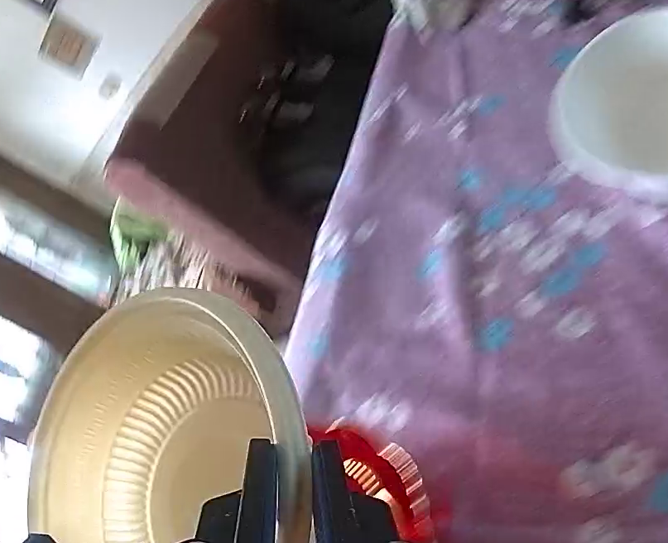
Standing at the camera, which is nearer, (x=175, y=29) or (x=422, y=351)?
(x=422, y=351)

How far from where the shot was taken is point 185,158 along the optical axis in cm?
135.9

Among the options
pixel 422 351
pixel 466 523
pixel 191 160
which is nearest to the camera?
pixel 466 523

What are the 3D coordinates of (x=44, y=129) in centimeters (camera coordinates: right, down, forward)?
(-175.3, -92.3, 269.0)

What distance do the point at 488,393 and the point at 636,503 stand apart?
11.9 cm

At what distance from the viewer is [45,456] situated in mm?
193

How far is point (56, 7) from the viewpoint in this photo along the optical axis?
1924 millimetres

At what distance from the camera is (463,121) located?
1.501ft

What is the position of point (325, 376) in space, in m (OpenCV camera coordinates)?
(-0.006, 0.084, 0.406)

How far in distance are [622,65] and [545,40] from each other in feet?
0.537

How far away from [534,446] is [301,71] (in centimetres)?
148.8

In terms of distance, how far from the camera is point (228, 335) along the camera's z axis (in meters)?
0.153

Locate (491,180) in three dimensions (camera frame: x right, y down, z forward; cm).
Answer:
(12.6, -7.4, 39.1)

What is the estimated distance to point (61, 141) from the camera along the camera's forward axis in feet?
9.076

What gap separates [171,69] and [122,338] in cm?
146.4

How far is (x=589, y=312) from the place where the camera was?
269 millimetres

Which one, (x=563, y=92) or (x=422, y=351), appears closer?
(x=563, y=92)

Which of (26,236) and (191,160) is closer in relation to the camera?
(191,160)

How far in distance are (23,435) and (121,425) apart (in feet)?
9.859

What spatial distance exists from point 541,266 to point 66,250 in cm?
329.1

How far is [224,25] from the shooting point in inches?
62.32

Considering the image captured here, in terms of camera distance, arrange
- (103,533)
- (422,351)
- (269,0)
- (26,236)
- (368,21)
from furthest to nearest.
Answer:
(26,236)
(269,0)
(368,21)
(422,351)
(103,533)

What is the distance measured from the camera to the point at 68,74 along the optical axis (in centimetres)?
229.9
